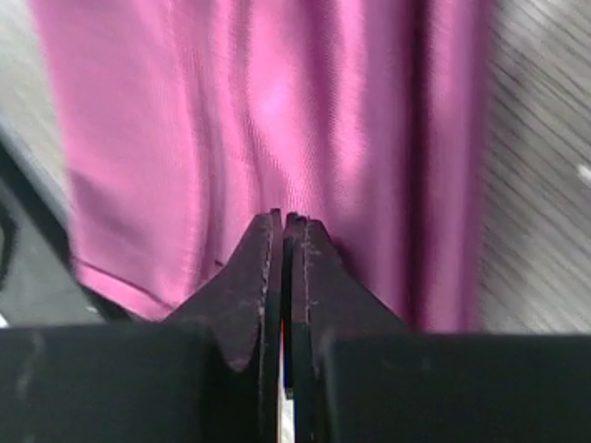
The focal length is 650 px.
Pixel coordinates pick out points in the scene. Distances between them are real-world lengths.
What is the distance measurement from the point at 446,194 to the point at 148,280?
13.1cm

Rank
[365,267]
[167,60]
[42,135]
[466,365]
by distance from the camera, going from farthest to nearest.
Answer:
1. [42,135]
2. [167,60]
3. [365,267]
4. [466,365]

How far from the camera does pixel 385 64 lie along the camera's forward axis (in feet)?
0.430

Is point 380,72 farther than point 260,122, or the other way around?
point 260,122

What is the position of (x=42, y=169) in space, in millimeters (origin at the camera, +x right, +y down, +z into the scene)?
(-111, -23, 286)

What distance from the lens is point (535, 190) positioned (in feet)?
0.425

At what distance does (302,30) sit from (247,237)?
0.050 m

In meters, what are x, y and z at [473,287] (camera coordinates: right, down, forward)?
(0.040, 0.015, 0.149)

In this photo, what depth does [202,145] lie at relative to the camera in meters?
0.190

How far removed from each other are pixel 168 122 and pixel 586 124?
0.401ft

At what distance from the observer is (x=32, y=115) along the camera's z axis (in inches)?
10.79

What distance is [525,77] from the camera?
12.1cm

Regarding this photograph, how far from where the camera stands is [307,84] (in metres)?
0.148

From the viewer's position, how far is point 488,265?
145 mm

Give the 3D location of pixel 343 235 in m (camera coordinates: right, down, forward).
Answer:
(0.011, 0.003, 0.156)

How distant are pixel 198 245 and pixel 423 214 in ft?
0.289

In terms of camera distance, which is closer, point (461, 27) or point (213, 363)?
point (213, 363)

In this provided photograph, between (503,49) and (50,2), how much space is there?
15.5cm

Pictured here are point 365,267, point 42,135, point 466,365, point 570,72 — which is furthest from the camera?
point 42,135

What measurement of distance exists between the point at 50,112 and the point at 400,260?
17.2 cm

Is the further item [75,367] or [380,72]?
[380,72]

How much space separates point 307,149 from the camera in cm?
15.6

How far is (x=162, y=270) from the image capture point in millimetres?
229
